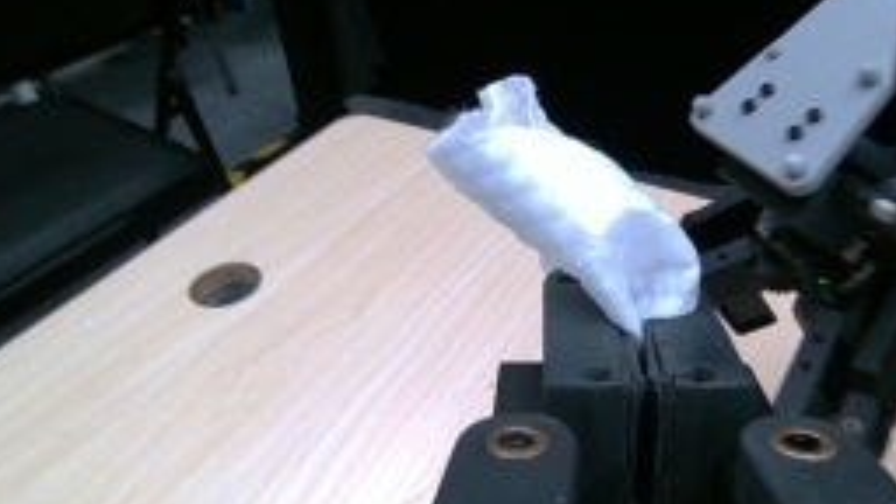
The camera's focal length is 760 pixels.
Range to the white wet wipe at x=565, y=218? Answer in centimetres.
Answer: Around 10.3 cm.
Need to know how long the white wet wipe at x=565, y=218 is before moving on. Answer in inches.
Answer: 1.7 in or so.
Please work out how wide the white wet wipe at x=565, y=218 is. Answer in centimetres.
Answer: Maybe 1.6 cm.
